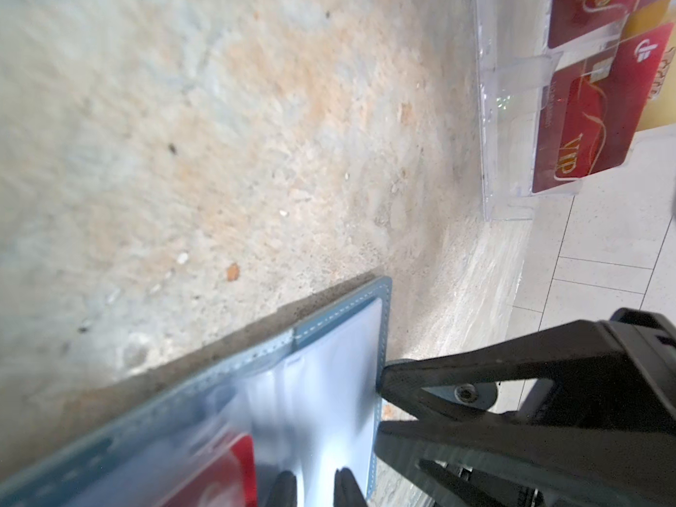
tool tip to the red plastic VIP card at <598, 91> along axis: 15 cm
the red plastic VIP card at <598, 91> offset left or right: 16 cm to the right
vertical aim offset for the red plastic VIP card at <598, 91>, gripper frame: 10 cm up
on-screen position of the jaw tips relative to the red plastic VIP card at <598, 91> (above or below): below
